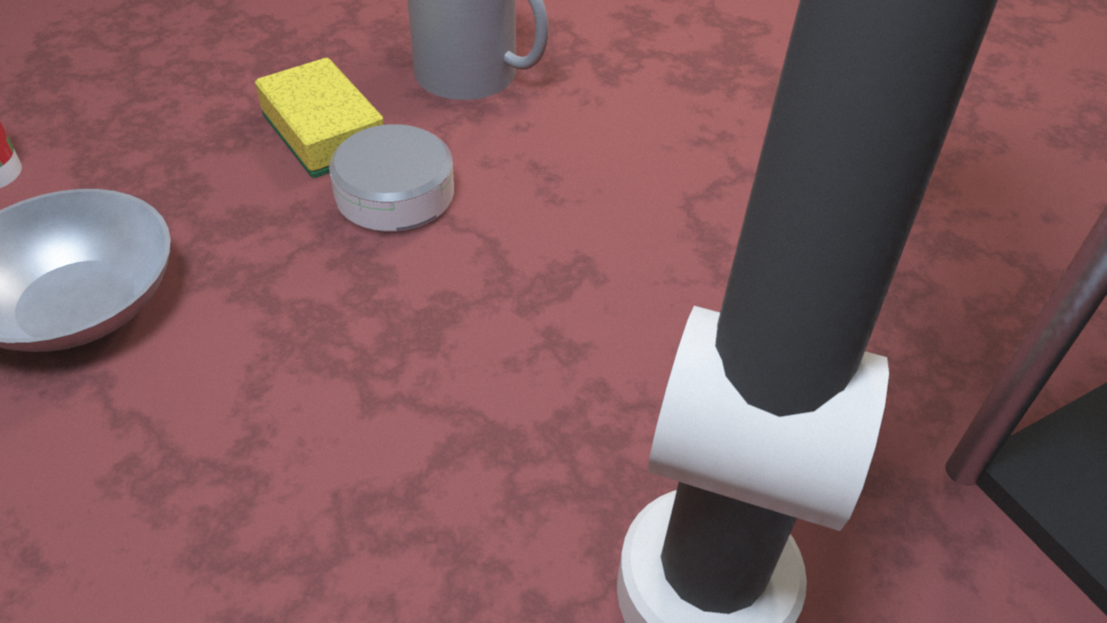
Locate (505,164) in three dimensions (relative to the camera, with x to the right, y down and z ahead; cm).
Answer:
(-3.6, -11.1, 69.6)

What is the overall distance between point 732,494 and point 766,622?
0.112m

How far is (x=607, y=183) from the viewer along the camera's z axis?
68.4 cm

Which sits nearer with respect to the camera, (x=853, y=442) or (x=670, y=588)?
(x=853, y=442)

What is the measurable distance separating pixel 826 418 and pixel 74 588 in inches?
14.73

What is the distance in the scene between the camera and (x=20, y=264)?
0.591 meters

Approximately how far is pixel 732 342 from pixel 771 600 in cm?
16.9

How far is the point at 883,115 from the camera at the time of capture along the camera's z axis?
25.5 cm

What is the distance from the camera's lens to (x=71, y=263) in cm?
60.4

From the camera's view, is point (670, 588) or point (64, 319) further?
point (64, 319)

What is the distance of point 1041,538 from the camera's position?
486mm

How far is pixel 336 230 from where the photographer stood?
25.19 inches

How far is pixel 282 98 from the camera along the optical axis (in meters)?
0.687

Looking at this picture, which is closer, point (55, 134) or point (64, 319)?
point (64, 319)

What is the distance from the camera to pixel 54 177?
2.193 feet

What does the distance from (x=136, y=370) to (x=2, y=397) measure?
73 mm

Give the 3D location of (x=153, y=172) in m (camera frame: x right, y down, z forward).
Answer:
(-0.293, -0.102, 0.676)
